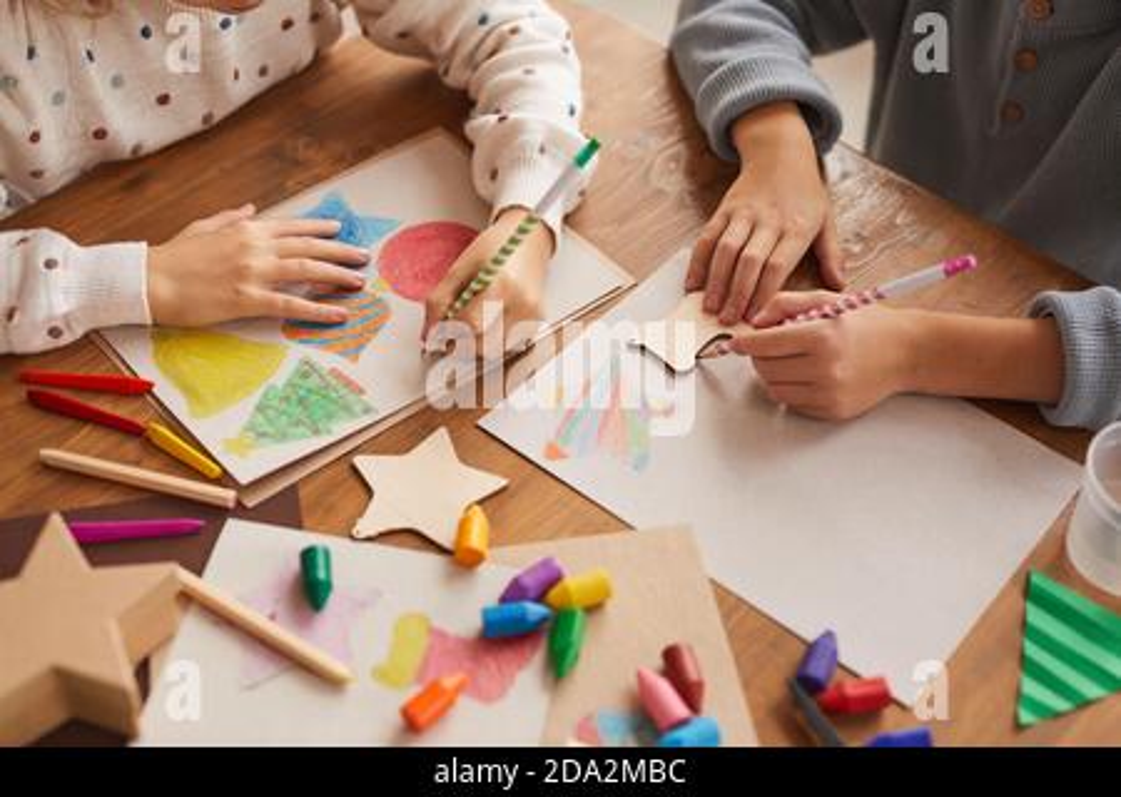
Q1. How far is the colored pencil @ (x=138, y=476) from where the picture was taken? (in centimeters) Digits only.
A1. 95.5

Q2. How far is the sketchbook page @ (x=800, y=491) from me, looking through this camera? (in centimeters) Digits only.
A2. 96.5

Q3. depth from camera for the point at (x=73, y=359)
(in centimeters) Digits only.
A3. 101.9

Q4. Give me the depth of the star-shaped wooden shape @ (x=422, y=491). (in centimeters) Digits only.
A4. 96.0

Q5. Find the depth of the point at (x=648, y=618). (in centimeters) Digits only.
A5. 91.3

